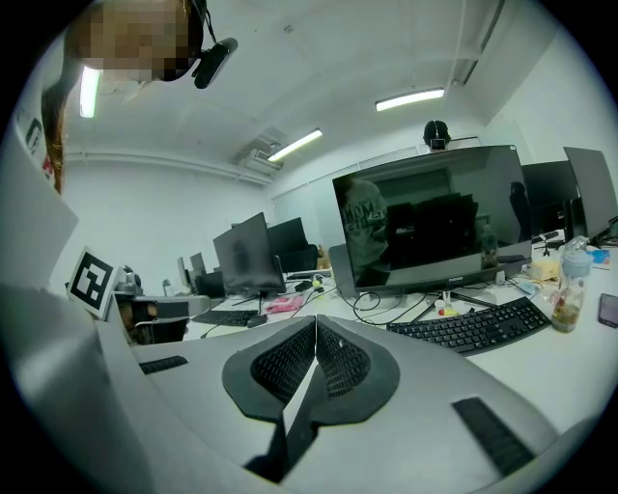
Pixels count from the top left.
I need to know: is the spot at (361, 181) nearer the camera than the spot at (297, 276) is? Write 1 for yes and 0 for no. 1
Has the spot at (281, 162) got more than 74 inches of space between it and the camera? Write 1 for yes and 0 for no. 1
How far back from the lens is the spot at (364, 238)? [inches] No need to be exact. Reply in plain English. I'd say 16 inches.
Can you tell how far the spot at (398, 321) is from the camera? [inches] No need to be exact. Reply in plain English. Maybe 15 inches.
